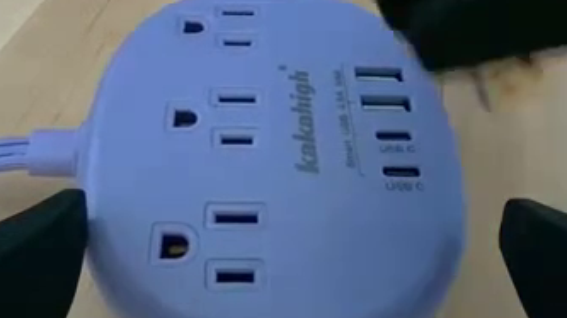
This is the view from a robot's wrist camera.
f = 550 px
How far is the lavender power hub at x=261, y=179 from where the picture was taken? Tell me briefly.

Estimated at 116 millimetres.

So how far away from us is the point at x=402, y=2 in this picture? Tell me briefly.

Looks like 85 millimetres.

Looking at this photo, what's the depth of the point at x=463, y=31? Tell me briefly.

I'd estimate 75 millimetres.

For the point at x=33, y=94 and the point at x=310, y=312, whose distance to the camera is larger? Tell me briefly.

My answer is the point at x=33, y=94.

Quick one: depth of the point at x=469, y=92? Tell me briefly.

The point at x=469, y=92 sits about 181 millimetres away.

